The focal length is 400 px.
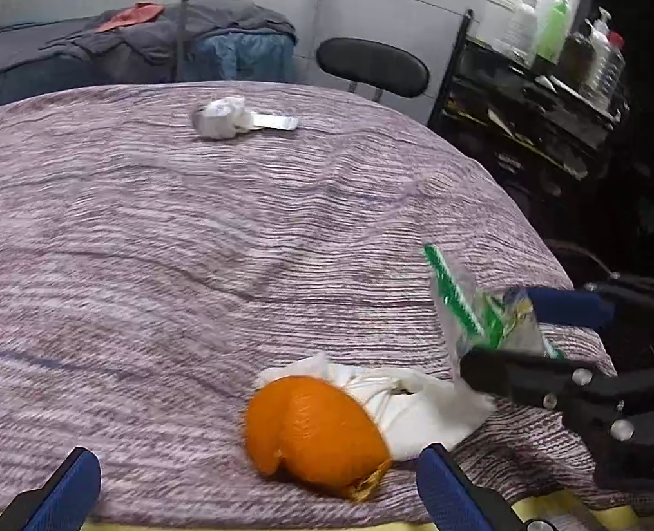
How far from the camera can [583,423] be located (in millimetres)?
95

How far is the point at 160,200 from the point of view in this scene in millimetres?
236

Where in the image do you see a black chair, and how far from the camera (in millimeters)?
(372, 64), 958 millimeters

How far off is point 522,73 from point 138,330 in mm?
743

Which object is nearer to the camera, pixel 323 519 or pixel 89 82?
pixel 323 519

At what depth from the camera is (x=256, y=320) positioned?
0.226 meters

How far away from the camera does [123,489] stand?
0.100 meters

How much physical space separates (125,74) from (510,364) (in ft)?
2.571

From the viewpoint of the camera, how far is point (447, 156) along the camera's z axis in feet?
1.116

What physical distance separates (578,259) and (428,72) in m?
0.676

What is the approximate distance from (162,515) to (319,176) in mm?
242

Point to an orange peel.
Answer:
(310, 434)

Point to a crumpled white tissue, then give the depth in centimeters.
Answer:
(420,409), 15.3 centimeters

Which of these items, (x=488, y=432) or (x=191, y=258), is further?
(x=191, y=258)

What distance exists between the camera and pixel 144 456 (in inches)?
4.53

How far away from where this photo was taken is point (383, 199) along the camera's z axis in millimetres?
288

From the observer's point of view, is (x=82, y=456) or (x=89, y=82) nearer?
(x=82, y=456)

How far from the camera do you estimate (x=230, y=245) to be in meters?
0.241

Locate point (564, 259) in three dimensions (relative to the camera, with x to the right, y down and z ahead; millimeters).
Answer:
(310, -22, 450)

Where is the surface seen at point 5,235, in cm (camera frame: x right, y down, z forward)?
(-20.3, -3.0, 19.4)
